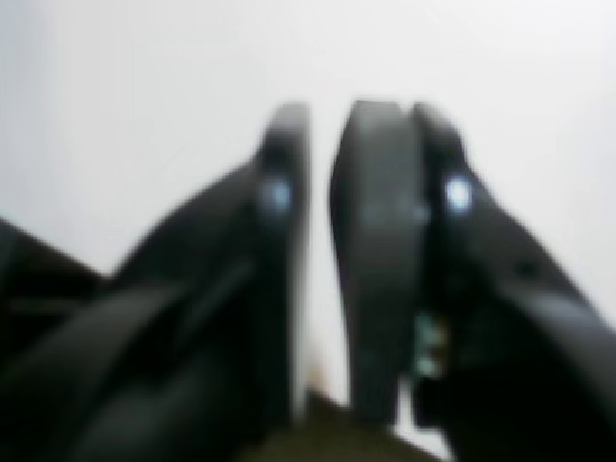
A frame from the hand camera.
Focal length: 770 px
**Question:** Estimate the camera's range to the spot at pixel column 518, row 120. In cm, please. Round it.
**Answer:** 17

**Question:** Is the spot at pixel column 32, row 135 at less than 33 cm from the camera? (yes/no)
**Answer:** Yes

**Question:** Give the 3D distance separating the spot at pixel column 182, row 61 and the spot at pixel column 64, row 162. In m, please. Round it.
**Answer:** 0.04

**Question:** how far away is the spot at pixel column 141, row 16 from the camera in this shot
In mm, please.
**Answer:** 190

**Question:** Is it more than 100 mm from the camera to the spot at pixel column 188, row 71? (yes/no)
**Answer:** Yes

